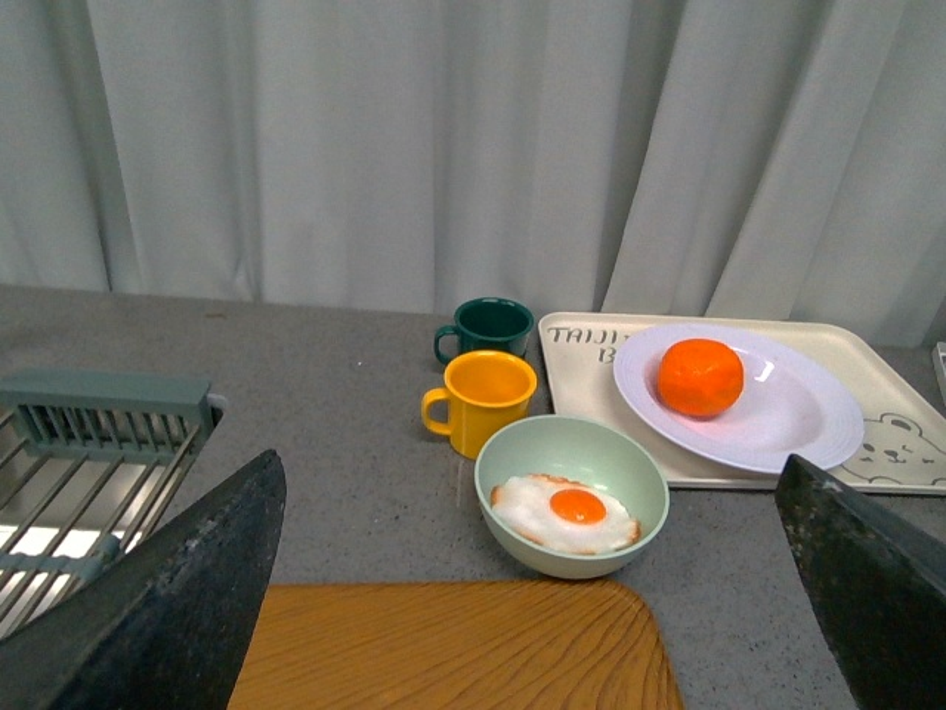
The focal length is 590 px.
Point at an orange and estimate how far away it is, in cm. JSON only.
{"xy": [698, 374], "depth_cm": 53.1}
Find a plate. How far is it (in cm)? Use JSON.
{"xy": [798, 416], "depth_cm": 57.6}
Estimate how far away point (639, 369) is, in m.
0.596
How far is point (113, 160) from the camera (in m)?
0.635
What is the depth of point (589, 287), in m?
0.681
